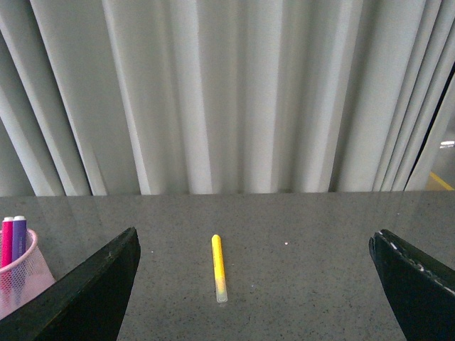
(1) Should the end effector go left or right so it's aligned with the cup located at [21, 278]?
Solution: Looks like left.
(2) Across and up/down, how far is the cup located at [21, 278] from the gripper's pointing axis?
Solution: You'd move 10.8 in to the left and 8.9 in down.
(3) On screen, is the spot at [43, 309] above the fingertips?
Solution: No.
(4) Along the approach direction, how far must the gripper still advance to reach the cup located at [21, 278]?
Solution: Approx. 6.6 in.
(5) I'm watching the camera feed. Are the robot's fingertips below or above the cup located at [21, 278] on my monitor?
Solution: In the camera image, the robot's fingertips are above the cup located at [21, 278].
